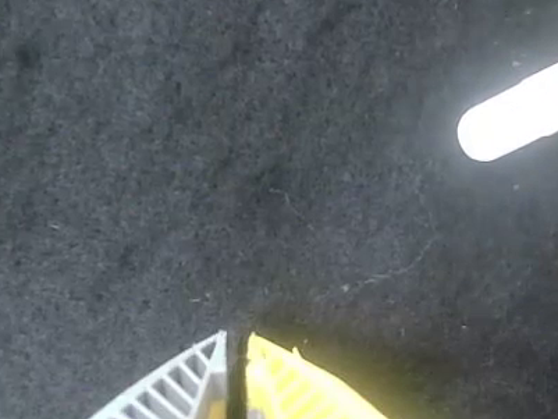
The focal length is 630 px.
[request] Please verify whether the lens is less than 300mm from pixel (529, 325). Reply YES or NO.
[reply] YES
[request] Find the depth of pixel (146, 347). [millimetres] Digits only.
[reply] 151
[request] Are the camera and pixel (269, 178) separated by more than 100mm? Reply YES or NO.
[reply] YES
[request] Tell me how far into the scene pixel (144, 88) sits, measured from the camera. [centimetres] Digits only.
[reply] 16
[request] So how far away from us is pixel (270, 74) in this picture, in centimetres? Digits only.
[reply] 15
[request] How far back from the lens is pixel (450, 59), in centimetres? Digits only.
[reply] 15
